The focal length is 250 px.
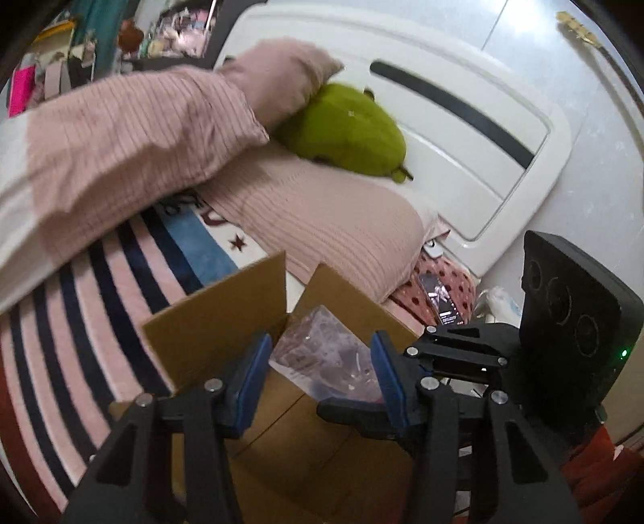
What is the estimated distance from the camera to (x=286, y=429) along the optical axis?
0.812 feet

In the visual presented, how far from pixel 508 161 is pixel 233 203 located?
67.5 cm

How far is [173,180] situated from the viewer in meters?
0.35

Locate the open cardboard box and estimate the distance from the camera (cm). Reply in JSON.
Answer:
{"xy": [226, 322], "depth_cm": 18.1}

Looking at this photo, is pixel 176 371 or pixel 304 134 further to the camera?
pixel 304 134

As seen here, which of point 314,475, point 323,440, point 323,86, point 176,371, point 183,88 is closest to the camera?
point 176,371

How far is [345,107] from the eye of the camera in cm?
49.2

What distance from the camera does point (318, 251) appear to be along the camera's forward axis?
393mm

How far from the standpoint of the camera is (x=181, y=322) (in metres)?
0.14

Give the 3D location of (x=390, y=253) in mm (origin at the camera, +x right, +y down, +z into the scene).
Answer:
(121, -34, 417)

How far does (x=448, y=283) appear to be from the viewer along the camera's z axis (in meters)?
0.54

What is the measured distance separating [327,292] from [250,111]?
35.4cm

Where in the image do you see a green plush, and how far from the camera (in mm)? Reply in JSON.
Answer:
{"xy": [345, 129], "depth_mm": 496}

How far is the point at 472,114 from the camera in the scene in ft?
1.51

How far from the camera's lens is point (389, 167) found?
55.2cm

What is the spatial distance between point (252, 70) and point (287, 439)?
0.61m

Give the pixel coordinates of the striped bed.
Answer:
(81, 306)

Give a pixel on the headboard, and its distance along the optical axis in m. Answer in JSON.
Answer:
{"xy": [462, 133], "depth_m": 0.500}

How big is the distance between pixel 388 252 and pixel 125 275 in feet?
1.45

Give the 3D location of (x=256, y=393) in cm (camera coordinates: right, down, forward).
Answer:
(-2.6, 4.9, 8.9)

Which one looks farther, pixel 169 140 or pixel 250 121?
pixel 250 121
